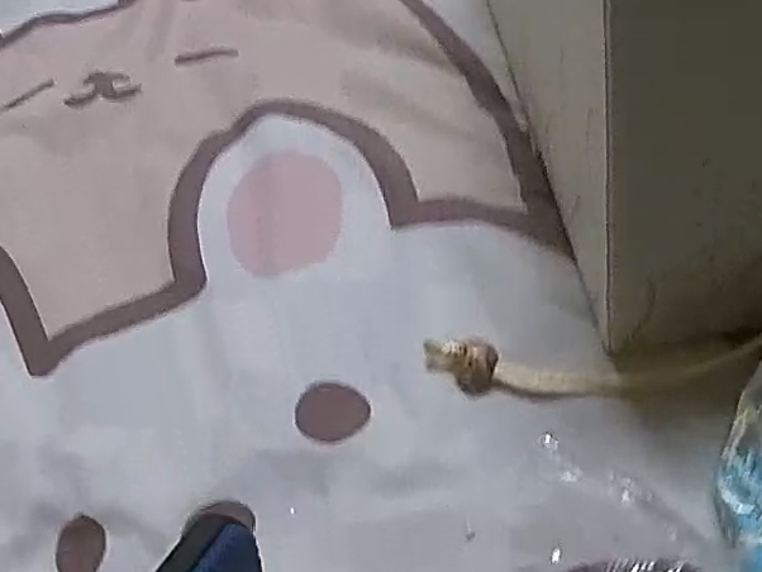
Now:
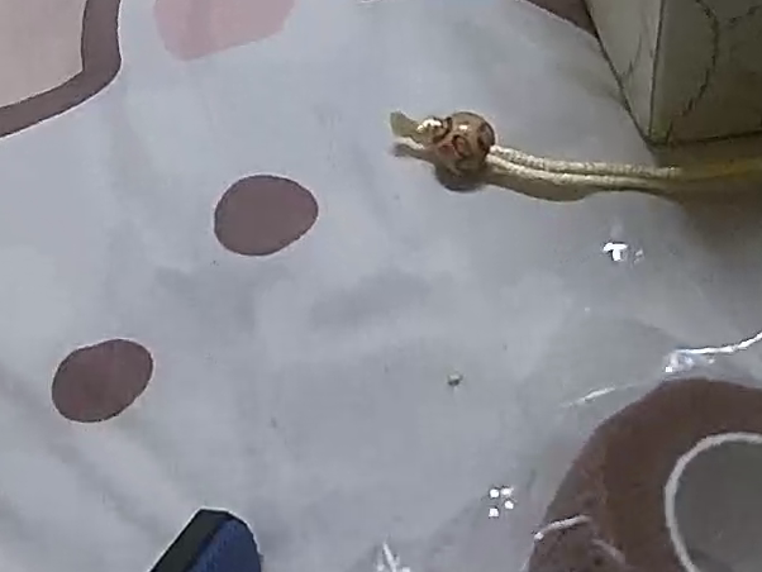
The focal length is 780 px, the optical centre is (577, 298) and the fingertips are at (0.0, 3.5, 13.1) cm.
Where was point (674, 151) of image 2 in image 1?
[631, 358]
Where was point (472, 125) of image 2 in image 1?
[482, 350]
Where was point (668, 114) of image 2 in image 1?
[622, 335]
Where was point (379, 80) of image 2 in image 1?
[410, 306]
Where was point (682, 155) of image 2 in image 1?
[637, 360]
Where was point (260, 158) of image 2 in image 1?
[325, 368]
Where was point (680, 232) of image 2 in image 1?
[631, 422]
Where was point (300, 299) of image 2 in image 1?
[359, 474]
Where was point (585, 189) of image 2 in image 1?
[563, 393]
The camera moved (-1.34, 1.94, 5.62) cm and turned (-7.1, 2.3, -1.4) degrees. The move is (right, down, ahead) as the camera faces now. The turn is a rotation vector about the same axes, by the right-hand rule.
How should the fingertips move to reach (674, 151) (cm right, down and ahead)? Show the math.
Match in image 1: (631, 358)
Lens distortion: small
Corrected for the turn = (631, 358) rotated by (7.1, -2.3, 1.4) degrees = (599, 262)
Disparity in y = 262 - 151 = 111 px
Pixels from centre = 262 - 298 = -36 px
Depth = (focal length * move down - pixels from centre * move ahead) / disparity = (780 * 1.94 - (-36) * 5.62) / 111 = (1513.2 - (-202.32)) / 111 = 1715.52 / 111 = 15.5 cm
Right of the camera = (x - centre x) * depth / focal length = (674 - 577) * 15.5 / 780 = 1.9 cm
Down from the camera = (y - centre y) * depth / focal length = (151 - 298) * 15.5 / 780 = -2.9 cm
From the fingertips = (right, down, depth) - fingertips = (1.9, -2.9, 15.5) - (0.0, 3.5, 13.1) = (1.9, -6.4, 2.4) cm
Is that point where the fingertips would close? no
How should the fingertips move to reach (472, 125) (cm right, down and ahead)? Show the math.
Match in image 1: (482, 350)
Lens distortion: small
Corrected for the turn = (482, 350) rotated by (7.1, -2.3, 1.4) degrees = (450, 250)
Disparity in y = 250 - 125 = 125 px
Pixels from centre = 250 - 298 = -48 px
Depth = (focal length * move down - pixels from centre * move ahead) / disparity = (780 * 1.94 - (-48) * 5.62) / 125 = (1513.2 - (-269.76)) / 125 = 1782.96 / 125 = 14.3 cm
Right of the camera = (x - centre x) * depth / focal length = (472 - 577) * 14.3 / 780 = -1.9 cm
Down from the camera = (y - centre y) * depth / focal length = (125 - 298) * 14.3 / 780 = -3.2 cm
From the fingertips = (right, down, depth) - fingertips = (-1.9, -3.2, 14.3) - (0.0, 3.5, 13.1) = (-1.9, -6.7, 1.2) cm
Is that point where the fingertips would close? no
